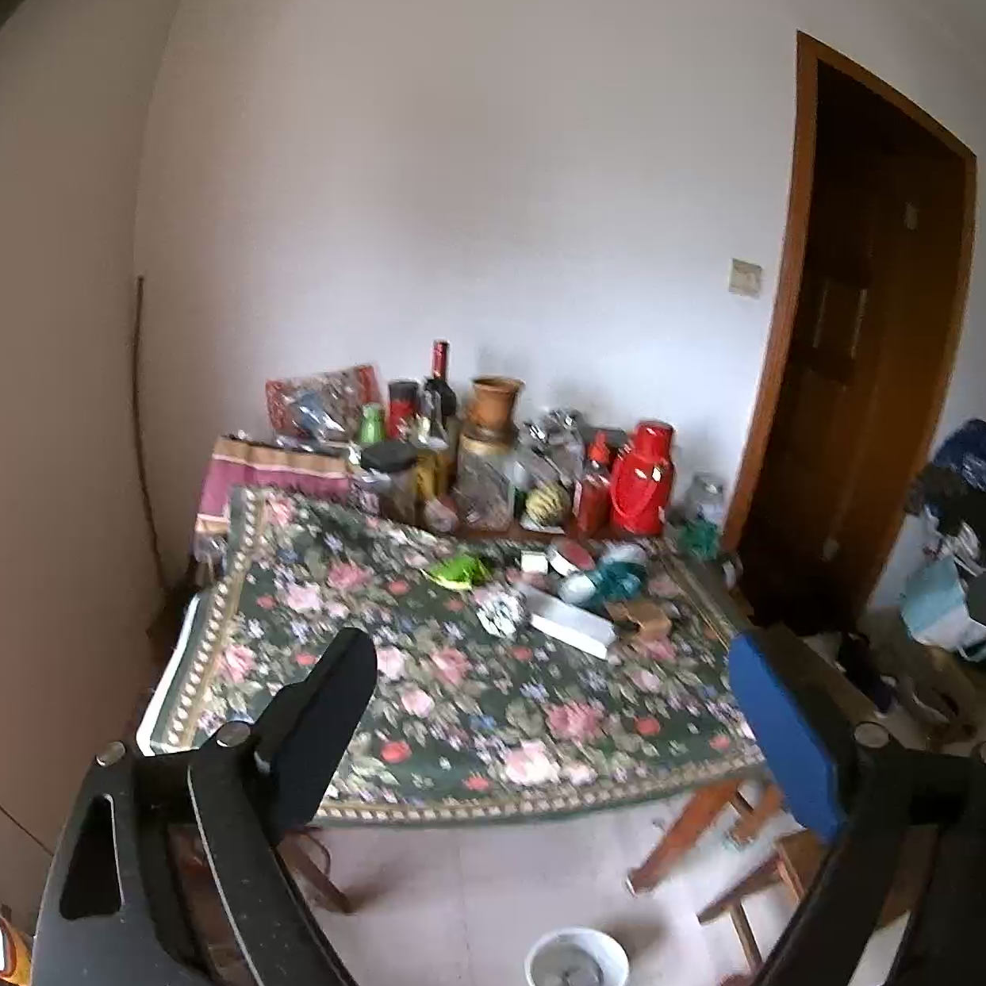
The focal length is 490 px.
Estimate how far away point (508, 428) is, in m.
0.775
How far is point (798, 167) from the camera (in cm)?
86.7
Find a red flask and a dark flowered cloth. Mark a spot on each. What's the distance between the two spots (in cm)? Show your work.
Red flask: at (641, 469), depth ~ 79.0 cm
Dark flowered cloth: at (478, 727), depth ~ 45.2 cm
Gap across the image ~ 35.8 cm
Depth gap = 79.0 - 45.2 = 33.8 cm
Total distance = sqrt(gap across the image**2 + depth gap**2) = sqrt(35.8**2 + 33.8**2) = 49.2 cm
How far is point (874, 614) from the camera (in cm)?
167.1
